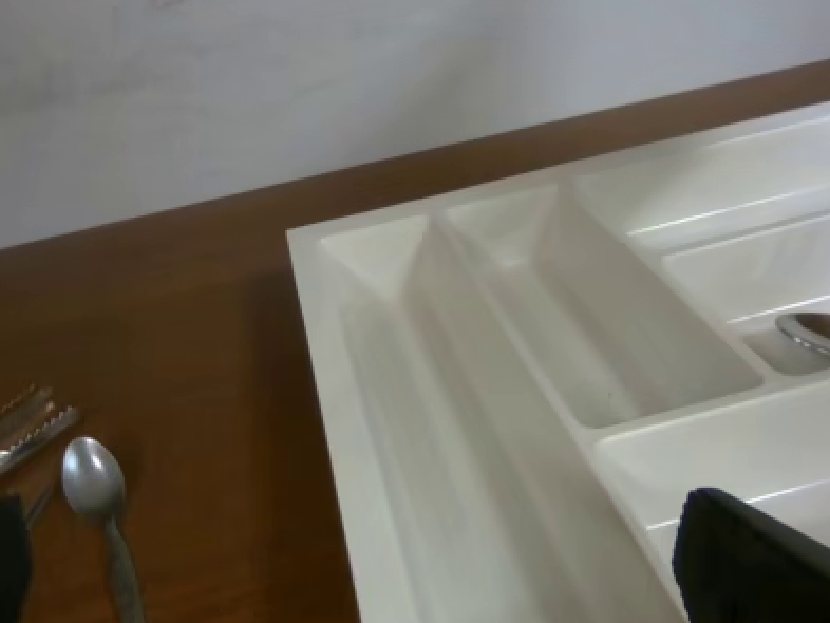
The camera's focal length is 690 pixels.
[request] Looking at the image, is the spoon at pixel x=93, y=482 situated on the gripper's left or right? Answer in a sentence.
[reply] Horizontally, the spoon at pixel x=93, y=482 is offset from the gripper to the left.
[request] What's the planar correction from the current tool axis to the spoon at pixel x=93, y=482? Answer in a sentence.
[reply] To line the gripper up with the spoon at pixel x=93, y=482 in its own frame, it should move 12.3 cm left and 15.2 cm down.
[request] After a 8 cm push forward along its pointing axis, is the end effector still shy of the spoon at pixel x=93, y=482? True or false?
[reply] true
